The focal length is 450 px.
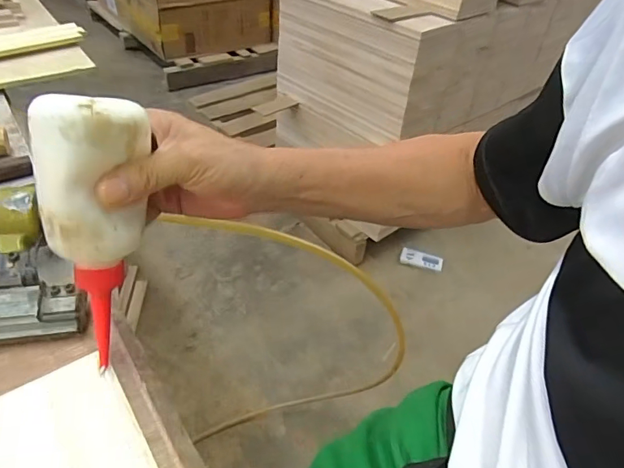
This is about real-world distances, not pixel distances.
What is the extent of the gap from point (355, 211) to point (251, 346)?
0.861 metres

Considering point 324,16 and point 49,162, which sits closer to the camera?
point 49,162

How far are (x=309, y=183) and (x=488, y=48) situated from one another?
1021mm

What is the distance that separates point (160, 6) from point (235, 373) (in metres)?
1.747

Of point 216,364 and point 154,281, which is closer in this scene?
point 216,364

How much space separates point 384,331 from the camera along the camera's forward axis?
117.9cm

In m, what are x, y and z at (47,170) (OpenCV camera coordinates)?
(-0.143, -0.034, 0.243)

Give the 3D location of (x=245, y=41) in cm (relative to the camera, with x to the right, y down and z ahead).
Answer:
(-35.0, -101.4, 236.7)

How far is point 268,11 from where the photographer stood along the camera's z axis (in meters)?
2.343

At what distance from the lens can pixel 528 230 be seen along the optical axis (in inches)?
12.86

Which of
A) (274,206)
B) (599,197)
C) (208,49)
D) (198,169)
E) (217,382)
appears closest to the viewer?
(599,197)

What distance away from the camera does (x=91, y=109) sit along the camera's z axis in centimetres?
23.9

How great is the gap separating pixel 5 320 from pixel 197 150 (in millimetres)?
188

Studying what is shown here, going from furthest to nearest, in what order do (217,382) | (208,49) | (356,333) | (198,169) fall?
1. (208,49)
2. (356,333)
3. (217,382)
4. (198,169)

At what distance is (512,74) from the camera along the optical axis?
4.280 ft

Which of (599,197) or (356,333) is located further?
(356,333)

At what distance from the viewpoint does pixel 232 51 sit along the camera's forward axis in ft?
7.753

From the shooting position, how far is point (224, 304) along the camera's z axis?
120.1 centimetres

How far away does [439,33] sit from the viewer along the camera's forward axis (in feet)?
3.168

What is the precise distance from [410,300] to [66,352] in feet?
3.461

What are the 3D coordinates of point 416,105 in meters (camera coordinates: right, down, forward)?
(0.243, -0.300, 1.046)

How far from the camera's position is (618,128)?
0.665ft

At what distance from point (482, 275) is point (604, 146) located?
1180mm
